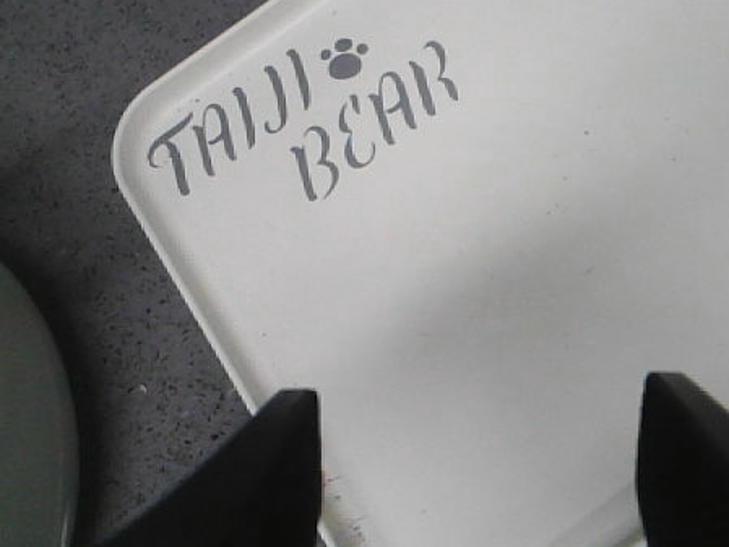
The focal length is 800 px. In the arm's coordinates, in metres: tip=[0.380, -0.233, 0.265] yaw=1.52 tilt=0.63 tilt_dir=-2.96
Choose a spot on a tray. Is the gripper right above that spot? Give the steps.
Tray: pixel (570, 137)
Going straight down, the gripper lands at: (544, 425)
Error right in the image: about 0.012 m
Error up in the image: about 0.114 m
Image right, in the arm's axes = (cos(yaw), sin(yaw)) = (cos(1.52), sin(1.52)) = (0.051, 0.999)
Image up, in the arm's axes = (-sin(yaw), cos(yaw)) = (-0.999, 0.051)
Move = error right * image right + error up * image up = 0.012 * (0.051, 0.999) + 0.114 * (-0.999, 0.051) = (-0.113, 0.018) m
New position = tip + move = (0.380, -0.233) + (-0.113, 0.018) = (0.267, -0.215) m
Distance to move = sqrt((-0.113)^2 + 0.018^2) = 0.114 m
Lined up (within 0.02 m)? 0.114 >= 0.02, so no
